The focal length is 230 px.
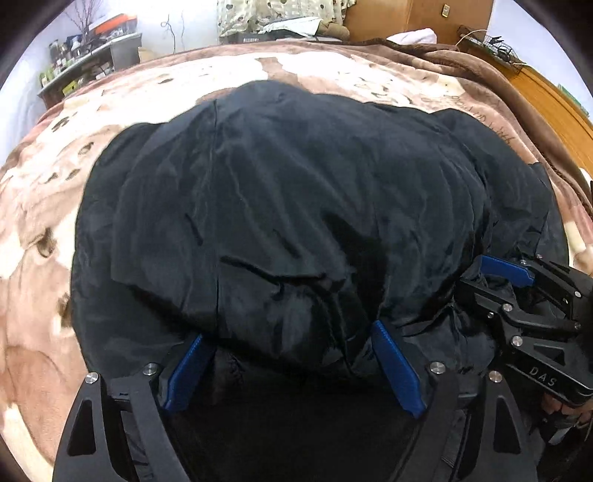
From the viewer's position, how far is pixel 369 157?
0.104m

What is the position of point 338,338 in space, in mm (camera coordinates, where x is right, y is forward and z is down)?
(20, 96, 35)

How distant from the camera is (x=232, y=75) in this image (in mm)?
340

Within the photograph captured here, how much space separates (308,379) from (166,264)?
79 mm

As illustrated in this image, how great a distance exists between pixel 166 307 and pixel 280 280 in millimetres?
50

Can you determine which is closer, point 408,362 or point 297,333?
point 408,362

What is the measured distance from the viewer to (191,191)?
92 mm

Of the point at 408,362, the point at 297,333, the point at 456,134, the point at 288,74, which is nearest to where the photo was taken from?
the point at 408,362

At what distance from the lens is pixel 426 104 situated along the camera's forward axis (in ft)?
1.156

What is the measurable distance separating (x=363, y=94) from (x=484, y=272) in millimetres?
356

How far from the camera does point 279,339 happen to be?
0.290 feet

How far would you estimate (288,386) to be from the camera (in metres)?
0.090

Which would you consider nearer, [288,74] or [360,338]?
[360,338]

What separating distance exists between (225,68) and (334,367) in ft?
1.954

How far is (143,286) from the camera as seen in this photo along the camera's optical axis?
83 mm

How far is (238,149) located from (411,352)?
0.114 metres

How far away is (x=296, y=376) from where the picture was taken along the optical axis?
0.092m

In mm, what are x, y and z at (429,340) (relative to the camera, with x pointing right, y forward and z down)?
(73, 102, 44)

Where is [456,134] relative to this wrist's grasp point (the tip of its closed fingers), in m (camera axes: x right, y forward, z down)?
(0.152, 0.018, -0.150)

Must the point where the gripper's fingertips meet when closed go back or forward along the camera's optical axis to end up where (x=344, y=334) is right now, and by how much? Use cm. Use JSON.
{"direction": "back", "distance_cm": 3.4}

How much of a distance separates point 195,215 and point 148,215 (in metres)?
0.023

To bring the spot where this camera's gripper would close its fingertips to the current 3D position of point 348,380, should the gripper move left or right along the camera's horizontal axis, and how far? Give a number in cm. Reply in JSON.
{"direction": "right", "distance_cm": 2.5}

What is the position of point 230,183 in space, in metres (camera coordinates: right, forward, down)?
(-0.028, 0.094, -0.033)

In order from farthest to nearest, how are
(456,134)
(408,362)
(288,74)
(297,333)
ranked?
1. (288,74)
2. (456,134)
3. (297,333)
4. (408,362)

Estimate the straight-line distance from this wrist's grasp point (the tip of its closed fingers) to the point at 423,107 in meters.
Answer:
0.473

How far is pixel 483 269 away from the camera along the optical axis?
5.11 inches

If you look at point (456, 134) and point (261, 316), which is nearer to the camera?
point (261, 316)
